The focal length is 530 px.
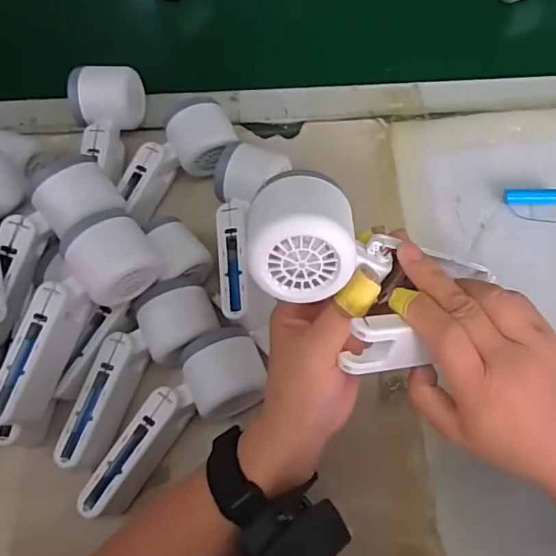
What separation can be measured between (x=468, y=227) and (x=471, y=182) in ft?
0.154

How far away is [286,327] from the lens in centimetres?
32.0

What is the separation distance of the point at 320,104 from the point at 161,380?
0.304m

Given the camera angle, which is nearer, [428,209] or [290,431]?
[290,431]

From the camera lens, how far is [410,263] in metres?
0.295

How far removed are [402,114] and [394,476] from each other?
33.5 centimetres

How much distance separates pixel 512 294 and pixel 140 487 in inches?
12.24

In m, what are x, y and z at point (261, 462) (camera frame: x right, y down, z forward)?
(-0.007, 0.107, 0.321)

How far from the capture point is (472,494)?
0.403 meters

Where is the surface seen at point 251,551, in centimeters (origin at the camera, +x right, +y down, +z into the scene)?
(-1.2, 15.7, 32.0)

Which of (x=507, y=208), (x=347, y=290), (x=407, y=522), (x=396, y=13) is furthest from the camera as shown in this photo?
(x=396, y=13)

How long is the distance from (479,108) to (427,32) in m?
0.166

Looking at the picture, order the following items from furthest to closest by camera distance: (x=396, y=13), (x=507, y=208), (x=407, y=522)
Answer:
(x=396, y=13)
(x=507, y=208)
(x=407, y=522)

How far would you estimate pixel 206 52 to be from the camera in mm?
640

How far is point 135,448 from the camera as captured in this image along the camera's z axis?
0.412 m

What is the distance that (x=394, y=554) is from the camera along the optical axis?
397 mm

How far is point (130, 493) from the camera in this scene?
41.7 centimetres

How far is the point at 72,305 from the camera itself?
0.415m

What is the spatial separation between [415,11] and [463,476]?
1.674 feet

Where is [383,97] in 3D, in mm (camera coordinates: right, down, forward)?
(111, -185, 524)

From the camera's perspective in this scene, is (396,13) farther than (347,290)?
Yes

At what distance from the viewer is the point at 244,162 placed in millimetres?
469

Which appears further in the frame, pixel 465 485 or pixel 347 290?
pixel 465 485
